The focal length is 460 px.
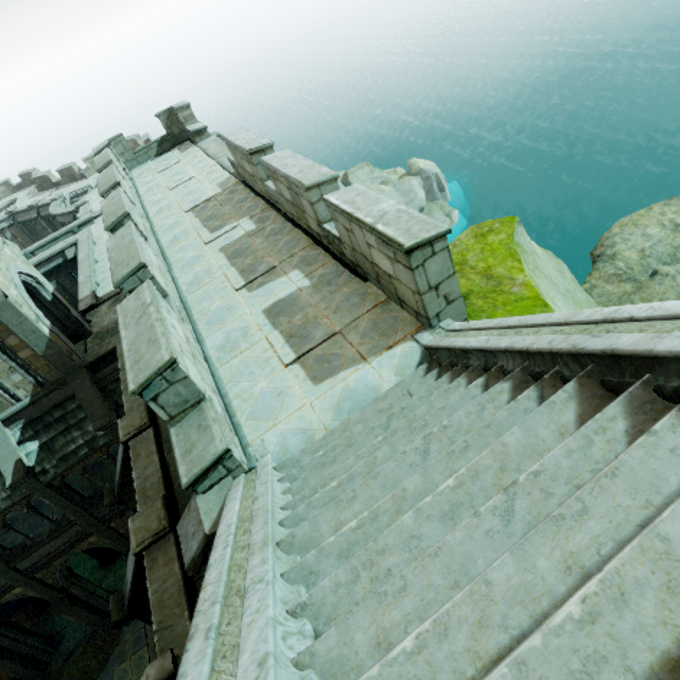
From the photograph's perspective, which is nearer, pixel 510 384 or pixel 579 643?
pixel 579 643

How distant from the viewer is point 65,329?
751 inches

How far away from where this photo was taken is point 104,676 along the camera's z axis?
67.5 ft

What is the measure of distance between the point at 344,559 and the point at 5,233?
50.9 m

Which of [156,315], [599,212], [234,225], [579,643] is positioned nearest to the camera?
[579,643]

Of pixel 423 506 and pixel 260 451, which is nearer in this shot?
pixel 423 506

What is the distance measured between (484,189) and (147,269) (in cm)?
5408

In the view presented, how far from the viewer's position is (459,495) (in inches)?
104

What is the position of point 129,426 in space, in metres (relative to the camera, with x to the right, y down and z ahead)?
(-5.88, 2.36, 13.15)

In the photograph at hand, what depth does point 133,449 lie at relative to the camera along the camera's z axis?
12718mm

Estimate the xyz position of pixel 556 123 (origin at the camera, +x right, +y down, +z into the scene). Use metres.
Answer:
(32.48, -32.59, 66.67)

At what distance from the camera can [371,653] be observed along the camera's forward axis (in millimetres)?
2089

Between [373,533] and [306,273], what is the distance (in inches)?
227

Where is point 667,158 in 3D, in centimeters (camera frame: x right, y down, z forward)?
(3510, -1959, 4802)

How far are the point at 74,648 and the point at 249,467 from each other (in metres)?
22.8

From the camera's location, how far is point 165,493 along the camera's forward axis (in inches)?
445

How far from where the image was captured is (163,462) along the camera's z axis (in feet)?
42.0

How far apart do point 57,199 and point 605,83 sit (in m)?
83.3

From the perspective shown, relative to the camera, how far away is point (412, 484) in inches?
119

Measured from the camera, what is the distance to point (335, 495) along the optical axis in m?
3.70

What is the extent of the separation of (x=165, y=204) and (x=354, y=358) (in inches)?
393

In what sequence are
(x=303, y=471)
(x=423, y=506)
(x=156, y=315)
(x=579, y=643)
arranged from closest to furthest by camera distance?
1. (x=579, y=643)
2. (x=423, y=506)
3. (x=303, y=471)
4. (x=156, y=315)

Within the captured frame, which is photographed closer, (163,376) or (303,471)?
(303,471)
